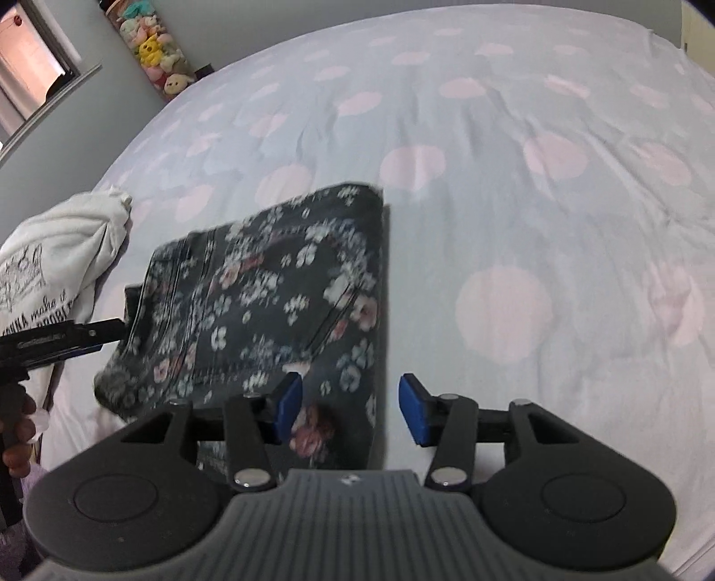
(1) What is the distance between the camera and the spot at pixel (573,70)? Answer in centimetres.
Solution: 33.6 centimetres
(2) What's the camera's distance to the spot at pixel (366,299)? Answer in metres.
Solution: 0.219 metres
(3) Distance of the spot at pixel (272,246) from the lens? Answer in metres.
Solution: 0.257 metres
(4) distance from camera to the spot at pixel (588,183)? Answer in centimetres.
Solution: 23.5 centimetres
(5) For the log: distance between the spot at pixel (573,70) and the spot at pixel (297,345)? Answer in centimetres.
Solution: 55.1 centimetres
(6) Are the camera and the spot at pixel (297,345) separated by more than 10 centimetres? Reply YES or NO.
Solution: YES
